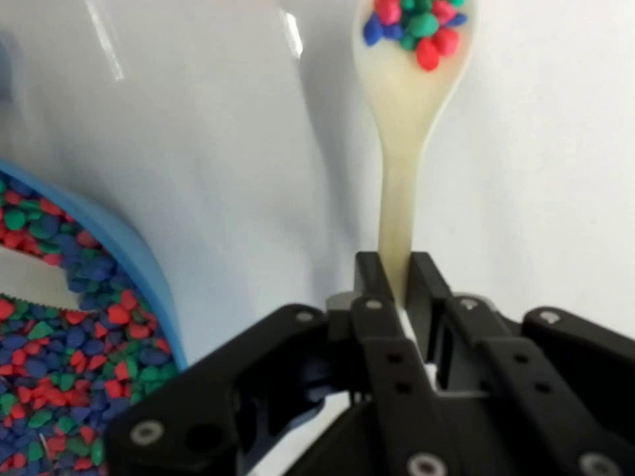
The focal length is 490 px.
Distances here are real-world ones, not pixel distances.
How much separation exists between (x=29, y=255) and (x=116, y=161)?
0.167 feet

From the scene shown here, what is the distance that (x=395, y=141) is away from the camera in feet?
0.519

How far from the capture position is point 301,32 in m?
0.178

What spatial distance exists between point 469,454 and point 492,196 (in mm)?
129

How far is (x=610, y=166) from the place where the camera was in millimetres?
185

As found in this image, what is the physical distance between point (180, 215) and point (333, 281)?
0.070m

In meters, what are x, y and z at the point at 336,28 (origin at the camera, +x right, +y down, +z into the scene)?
(0.007, -0.076, 0.177)

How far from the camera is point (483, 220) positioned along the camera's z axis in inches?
7.66

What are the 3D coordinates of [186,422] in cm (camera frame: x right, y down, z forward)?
(-2.3, 3.3, 8.5)

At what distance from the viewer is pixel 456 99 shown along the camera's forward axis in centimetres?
18.1

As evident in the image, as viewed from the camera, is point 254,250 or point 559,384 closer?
point 559,384

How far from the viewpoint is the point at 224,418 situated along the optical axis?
88mm

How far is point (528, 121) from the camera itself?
0.182 metres

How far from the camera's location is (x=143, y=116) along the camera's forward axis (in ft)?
0.628

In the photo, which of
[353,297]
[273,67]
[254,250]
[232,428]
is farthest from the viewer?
[254,250]

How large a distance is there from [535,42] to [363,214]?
0.283 ft

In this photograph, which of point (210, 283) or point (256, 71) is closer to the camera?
point (256, 71)

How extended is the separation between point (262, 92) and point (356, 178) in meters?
0.050

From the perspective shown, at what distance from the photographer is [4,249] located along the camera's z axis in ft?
0.539

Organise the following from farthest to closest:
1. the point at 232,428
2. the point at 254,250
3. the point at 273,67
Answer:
the point at 254,250 → the point at 273,67 → the point at 232,428

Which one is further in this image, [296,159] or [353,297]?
[296,159]

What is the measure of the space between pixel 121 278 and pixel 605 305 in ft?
0.618

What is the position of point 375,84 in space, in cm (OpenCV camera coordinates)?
(1.8, -4.9, 15.6)
